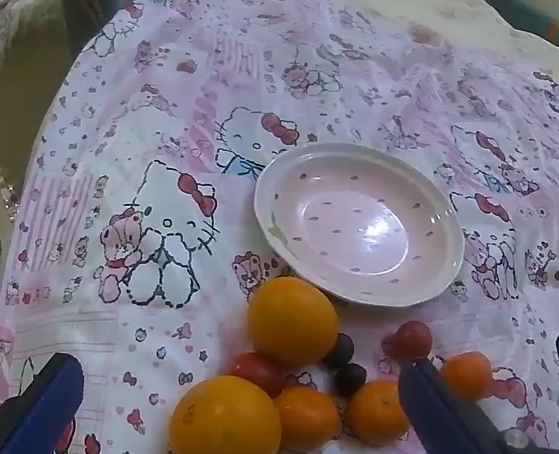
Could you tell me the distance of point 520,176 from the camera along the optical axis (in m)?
0.44

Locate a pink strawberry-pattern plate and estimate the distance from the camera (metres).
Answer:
(359, 223), 0.353 metres

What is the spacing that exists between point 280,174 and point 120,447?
0.887 ft

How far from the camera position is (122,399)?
0.19 meters

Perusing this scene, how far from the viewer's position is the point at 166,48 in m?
0.47

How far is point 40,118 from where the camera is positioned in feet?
2.28

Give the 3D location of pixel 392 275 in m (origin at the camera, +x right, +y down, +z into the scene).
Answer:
(0.100, 0.041, 0.315)

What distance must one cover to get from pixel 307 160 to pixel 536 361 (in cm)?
29.5

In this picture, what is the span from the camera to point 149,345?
0.719ft

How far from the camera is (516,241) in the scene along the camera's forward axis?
359mm

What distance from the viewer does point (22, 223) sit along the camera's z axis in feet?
0.96

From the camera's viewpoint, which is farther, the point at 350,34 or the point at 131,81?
the point at 350,34

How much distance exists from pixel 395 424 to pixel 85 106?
432 mm

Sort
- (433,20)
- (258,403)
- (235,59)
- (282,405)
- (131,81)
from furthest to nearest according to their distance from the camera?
1. (433,20)
2. (235,59)
3. (131,81)
4. (282,405)
5. (258,403)

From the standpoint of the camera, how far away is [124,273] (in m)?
0.25

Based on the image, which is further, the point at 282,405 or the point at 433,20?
the point at 433,20

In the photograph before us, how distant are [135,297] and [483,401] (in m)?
0.27

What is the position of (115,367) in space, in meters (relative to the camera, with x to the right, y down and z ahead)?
(-0.101, 0.087, 0.204)
